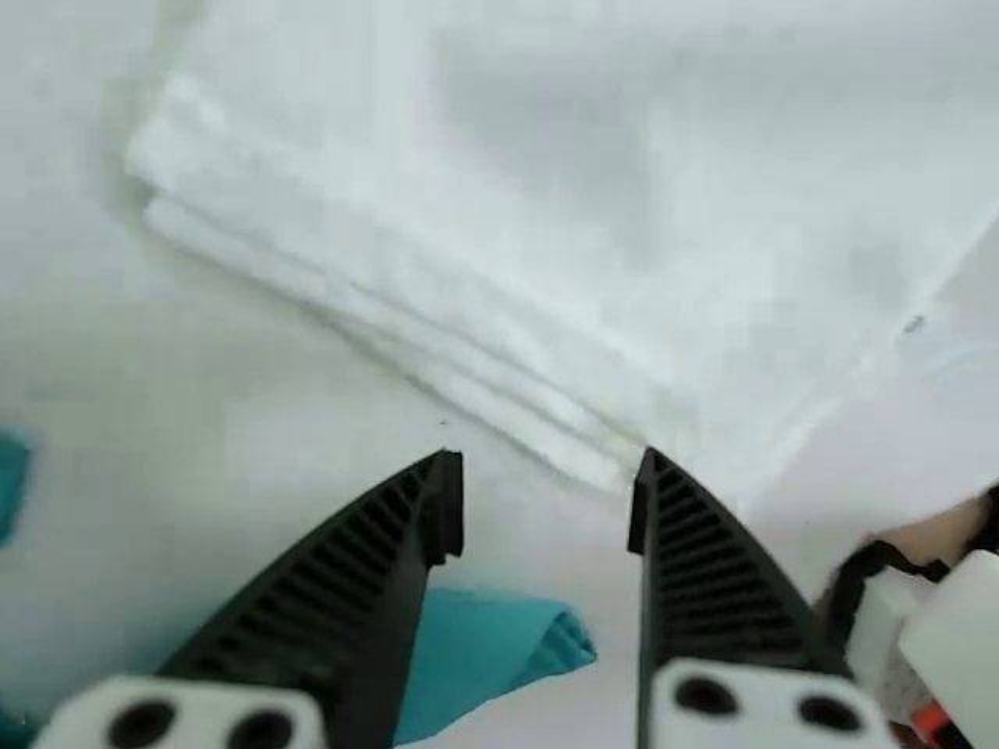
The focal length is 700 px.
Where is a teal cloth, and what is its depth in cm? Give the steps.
Position in the image: (486, 649)
Opposite edges: (446, 588), (497, 698)
Span in the image = sqrt((497 - 446)^2 + (698 - 588)^2) = 121 px
True span ≈ 3.8 cm
Distance = focal length * true span / span in the image = 700 * 3.8 / 121 = 22.0 cm
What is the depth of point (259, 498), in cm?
18.1
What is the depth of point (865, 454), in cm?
20.6
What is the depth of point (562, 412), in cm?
18.3
